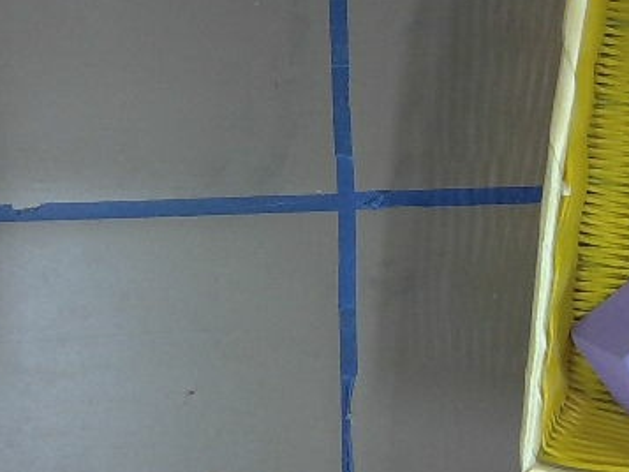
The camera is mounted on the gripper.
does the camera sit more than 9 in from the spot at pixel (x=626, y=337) yes
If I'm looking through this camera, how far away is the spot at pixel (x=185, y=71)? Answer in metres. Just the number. 0.454
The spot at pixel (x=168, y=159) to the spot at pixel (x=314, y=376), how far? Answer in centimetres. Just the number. 15.0
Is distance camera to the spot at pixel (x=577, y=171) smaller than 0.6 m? yes
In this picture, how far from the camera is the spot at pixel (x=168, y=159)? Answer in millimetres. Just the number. 461
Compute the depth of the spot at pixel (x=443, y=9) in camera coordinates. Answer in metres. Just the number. 0.451
